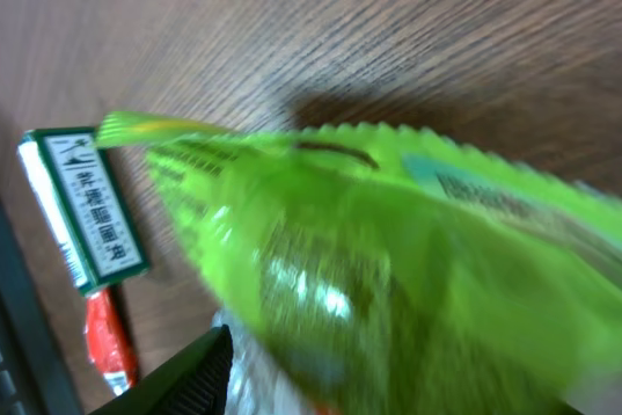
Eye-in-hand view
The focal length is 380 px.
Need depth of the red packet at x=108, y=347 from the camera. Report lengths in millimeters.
266 mm
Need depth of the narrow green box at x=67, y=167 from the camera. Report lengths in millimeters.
207 mm
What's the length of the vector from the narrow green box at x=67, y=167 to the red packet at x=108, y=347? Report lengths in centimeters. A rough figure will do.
14 cm
